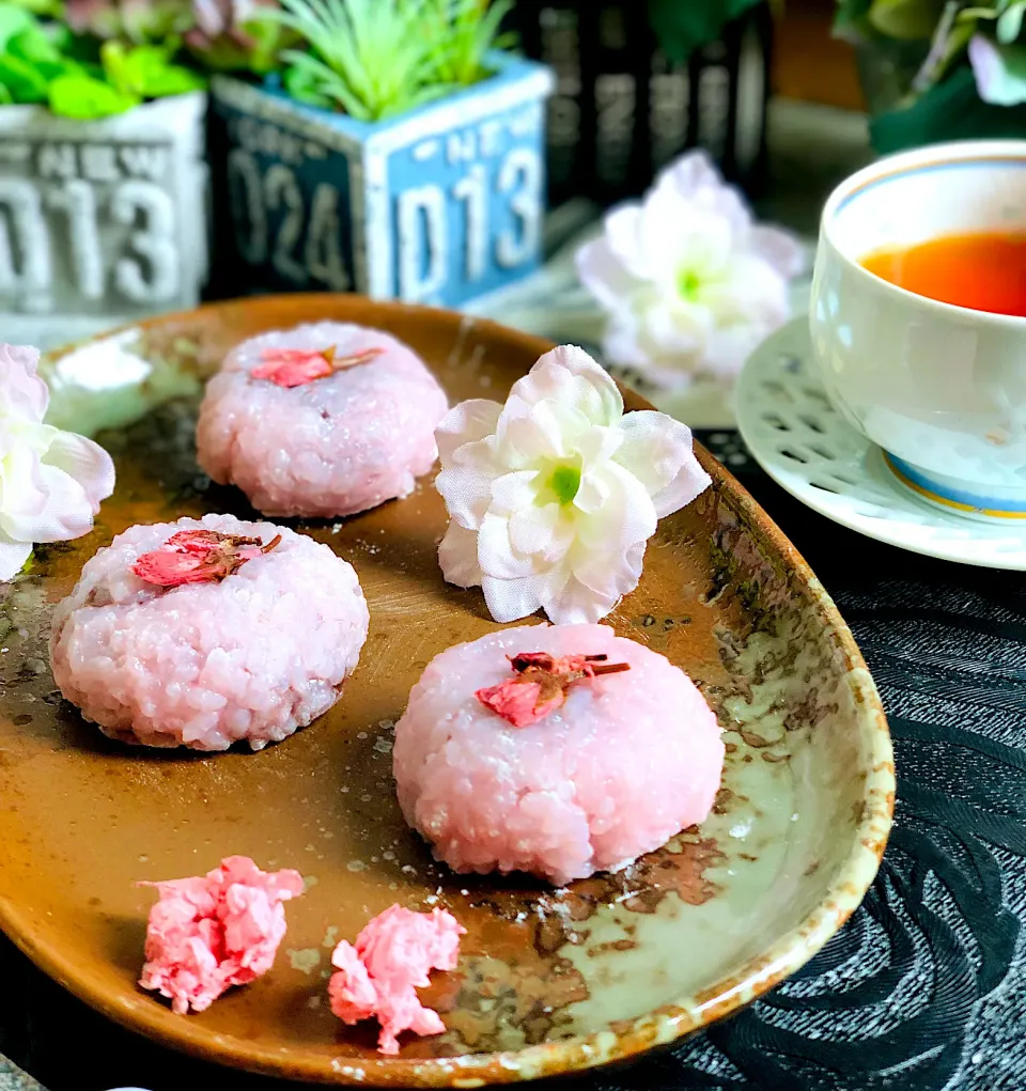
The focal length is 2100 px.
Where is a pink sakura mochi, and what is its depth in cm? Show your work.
Pixel: (554, 760)
Endpoints: (397, 766), (720, 749)
Span in pixels = √((720 − 397)² + (766 − 749)²) = 323 px
True span ≈ 5.4 cm
Distance = focal length × true span / span in pixels = 2100 × 5.4 / 323 = 35.1 cm
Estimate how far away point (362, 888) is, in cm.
35.0
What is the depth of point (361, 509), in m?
0.436
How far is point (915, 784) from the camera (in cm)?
38.4
